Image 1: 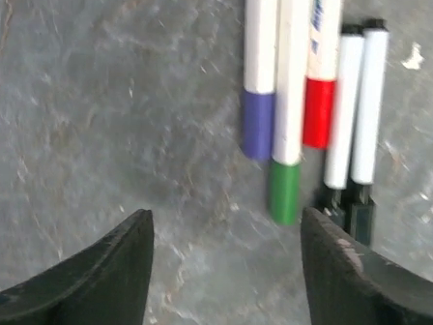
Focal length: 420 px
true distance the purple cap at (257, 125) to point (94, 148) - 7.7 cm
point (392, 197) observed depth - 20.0 cm
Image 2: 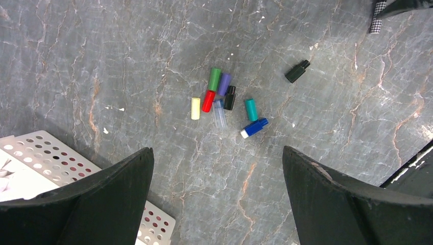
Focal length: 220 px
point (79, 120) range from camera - 34.8 cm
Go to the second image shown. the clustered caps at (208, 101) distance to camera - 31.2 cm
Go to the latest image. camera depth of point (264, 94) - 30.9 cm
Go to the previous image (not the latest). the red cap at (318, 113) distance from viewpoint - 17.9 cm
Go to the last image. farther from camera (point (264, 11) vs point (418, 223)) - point (264, 11)
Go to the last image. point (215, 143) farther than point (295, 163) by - 21.5 cm
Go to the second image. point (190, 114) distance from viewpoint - 32.8 cm
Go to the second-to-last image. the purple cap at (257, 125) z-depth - 18.1 cm
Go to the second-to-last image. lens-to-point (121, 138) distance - 19.6 cm
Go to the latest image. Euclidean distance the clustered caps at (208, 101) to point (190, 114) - 3.7 cm
